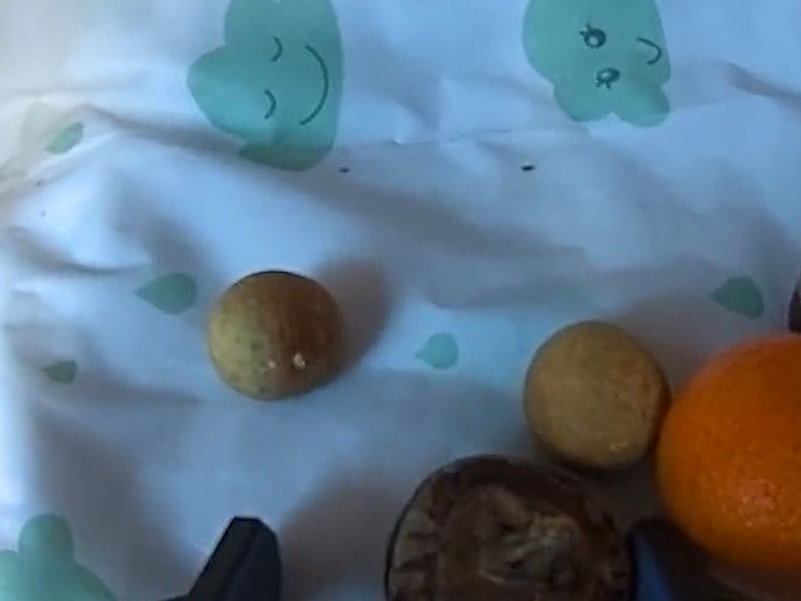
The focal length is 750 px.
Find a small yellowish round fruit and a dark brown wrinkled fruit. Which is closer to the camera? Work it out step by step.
Small yellowish round fruit: at (274, 323), depth: about 13.3 cm
Dark brown wrinkled fruit: at (506, 572), depth: about 10.1 cm
Depths: 10.1 < 13.3
Closer: dark brown wrinkled fruit
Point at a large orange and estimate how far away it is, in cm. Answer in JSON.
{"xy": [791, 451], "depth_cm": 9.8}
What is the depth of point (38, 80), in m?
0.20
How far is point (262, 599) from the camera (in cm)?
10.7
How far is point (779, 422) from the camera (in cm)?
10.1
